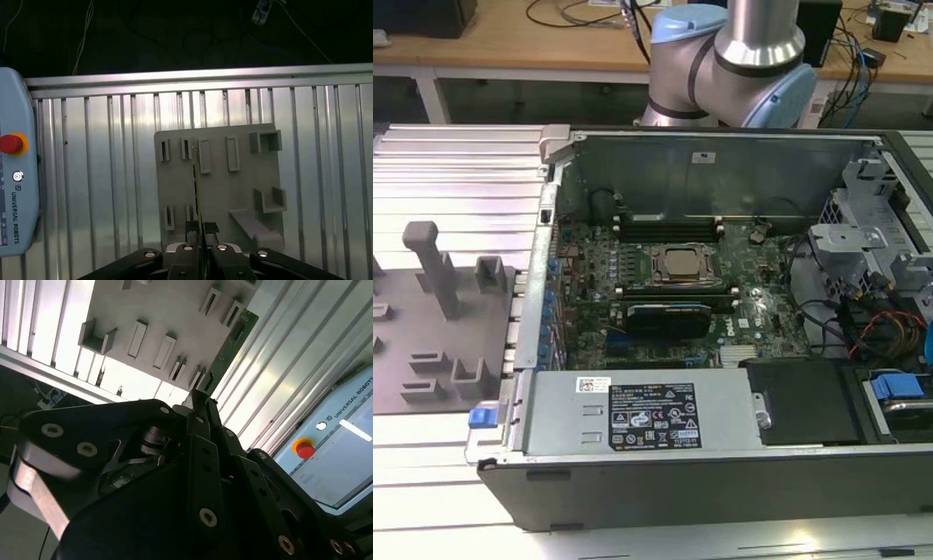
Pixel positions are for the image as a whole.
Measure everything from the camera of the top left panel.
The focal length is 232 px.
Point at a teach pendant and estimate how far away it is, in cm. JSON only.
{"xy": [14, 193], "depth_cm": 35.3}
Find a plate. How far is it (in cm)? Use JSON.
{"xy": [244, 175], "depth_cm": 38.9}
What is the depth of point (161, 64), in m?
1.188
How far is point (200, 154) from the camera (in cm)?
37.3
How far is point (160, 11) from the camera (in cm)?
120.1
